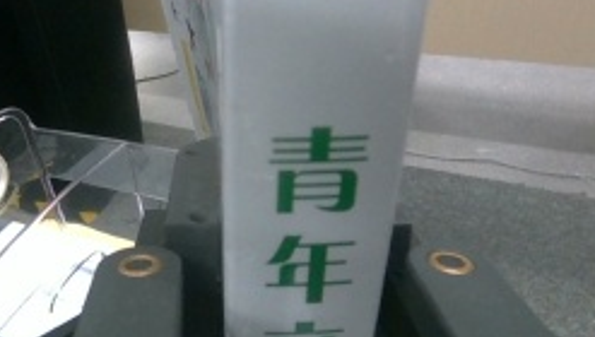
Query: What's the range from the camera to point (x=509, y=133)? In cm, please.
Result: The camera is 176.8 cm from point (x=509, y=133).
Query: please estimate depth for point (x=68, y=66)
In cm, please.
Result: About 129.3 cm.
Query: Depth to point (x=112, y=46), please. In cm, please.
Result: 125.4 cm or so.
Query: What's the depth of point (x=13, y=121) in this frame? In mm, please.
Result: I'd estimate 315 mm.
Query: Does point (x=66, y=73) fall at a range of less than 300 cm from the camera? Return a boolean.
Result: true
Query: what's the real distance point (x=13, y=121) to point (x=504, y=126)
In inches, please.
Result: Looks like 67.5 in.
